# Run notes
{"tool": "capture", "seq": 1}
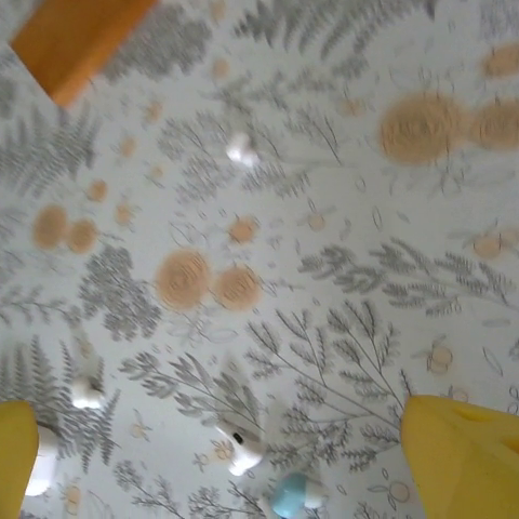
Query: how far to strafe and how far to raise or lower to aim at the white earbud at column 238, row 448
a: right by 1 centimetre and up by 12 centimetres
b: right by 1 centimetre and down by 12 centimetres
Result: b
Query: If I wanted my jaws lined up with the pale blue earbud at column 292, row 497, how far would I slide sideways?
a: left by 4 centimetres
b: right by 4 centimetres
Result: b
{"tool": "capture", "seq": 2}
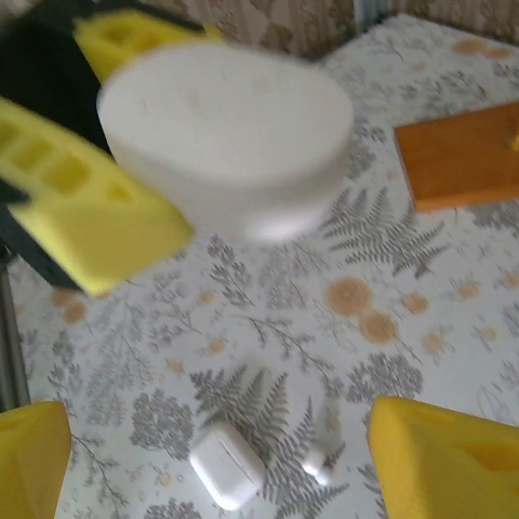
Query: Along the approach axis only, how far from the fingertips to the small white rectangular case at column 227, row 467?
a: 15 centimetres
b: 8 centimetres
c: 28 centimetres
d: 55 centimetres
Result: a
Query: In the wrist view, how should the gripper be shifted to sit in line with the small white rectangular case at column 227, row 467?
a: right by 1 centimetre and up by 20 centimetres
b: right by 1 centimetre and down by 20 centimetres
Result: b
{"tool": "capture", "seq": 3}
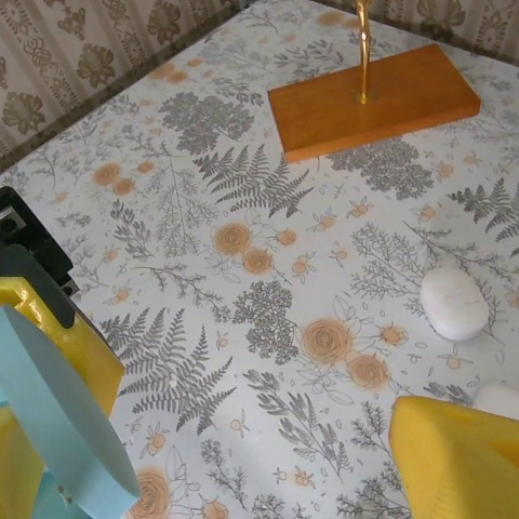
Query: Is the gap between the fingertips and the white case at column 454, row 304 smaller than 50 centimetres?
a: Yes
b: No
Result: a
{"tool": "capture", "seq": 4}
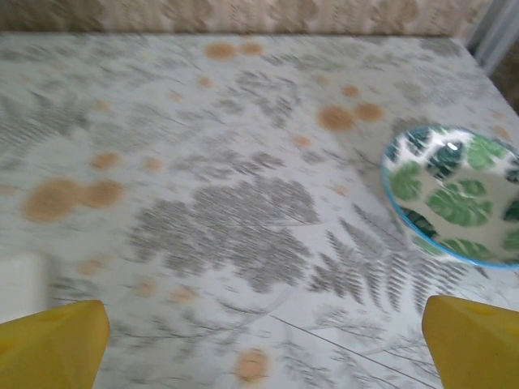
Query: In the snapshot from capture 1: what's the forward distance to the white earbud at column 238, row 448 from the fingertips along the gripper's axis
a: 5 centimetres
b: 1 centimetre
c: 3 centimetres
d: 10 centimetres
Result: d
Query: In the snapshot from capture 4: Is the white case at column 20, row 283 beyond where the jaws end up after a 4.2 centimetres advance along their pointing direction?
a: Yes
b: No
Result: a
